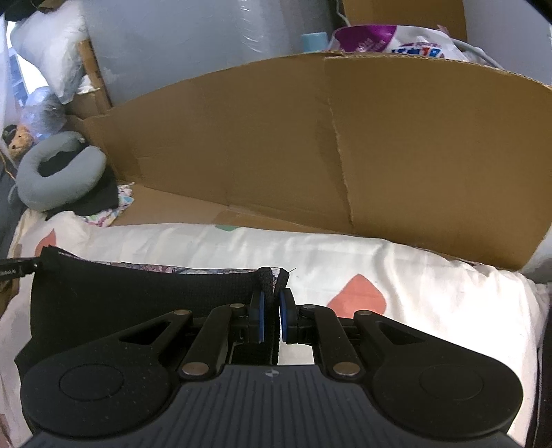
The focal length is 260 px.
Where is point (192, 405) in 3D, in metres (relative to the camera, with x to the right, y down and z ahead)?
(-0.017, 0.035, 0.042)

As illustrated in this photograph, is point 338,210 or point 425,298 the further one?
point 338,210

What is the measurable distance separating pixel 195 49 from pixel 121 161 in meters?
0.384

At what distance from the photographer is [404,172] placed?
208mm

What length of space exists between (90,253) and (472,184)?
1.812 ft

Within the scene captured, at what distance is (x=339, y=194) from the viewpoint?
290mm

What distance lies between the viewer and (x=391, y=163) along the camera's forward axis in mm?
210

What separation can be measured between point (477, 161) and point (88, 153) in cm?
70.2

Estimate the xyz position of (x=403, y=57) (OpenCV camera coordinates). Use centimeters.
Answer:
(8.9, -12.2, 12.9)

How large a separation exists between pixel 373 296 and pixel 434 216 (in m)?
0.102

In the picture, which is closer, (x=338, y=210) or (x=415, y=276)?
(x=415, y=276)

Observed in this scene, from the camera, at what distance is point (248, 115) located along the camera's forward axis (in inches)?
11.24

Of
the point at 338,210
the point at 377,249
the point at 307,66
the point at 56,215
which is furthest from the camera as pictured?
the point at 56,215

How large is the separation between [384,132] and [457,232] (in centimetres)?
13.0

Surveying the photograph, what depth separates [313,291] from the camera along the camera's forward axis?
25.0 cm

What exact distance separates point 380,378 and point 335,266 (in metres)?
0.216

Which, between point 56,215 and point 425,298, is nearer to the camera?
point 425,298

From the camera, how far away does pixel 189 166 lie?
424 mm

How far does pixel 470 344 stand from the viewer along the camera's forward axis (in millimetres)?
155

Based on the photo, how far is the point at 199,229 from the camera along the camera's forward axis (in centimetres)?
36.7

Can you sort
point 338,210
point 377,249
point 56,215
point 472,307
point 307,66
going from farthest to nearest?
point 56,215 → point 338,210 → point 377,249 → point 307,66 → point 472,307

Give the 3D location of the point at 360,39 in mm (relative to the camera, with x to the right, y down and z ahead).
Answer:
(90, -205, 201)

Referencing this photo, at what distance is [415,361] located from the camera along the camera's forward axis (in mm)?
54
